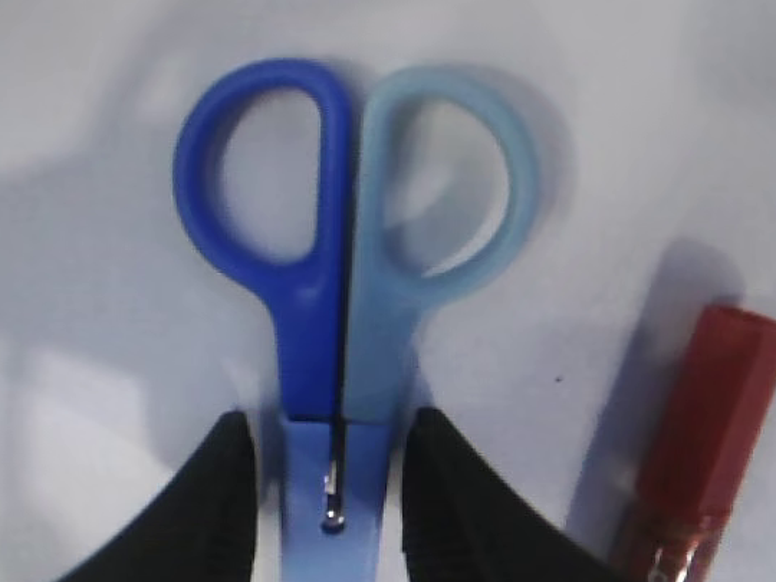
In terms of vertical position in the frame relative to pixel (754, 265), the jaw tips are further down.
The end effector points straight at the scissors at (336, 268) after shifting 0.2 centimetres right and 3.2 centimetres up.
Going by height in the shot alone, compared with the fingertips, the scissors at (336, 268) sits higher.
